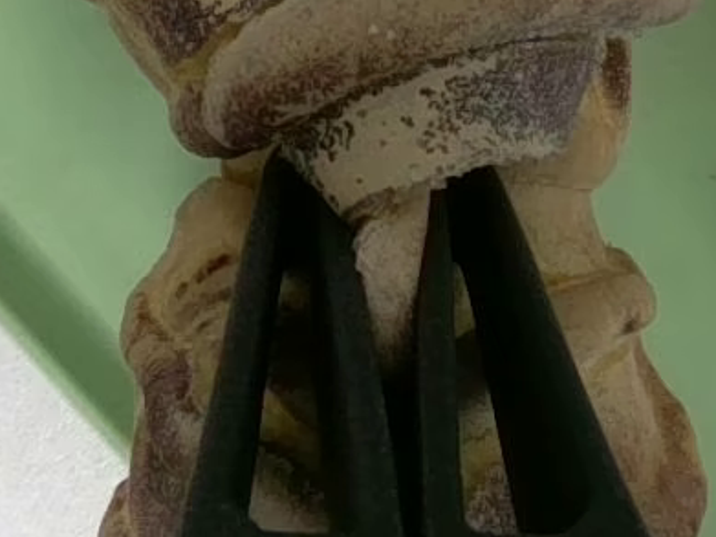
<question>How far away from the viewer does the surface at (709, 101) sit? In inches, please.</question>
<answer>7.2</answer>
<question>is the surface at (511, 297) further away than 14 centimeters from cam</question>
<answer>no</answer>
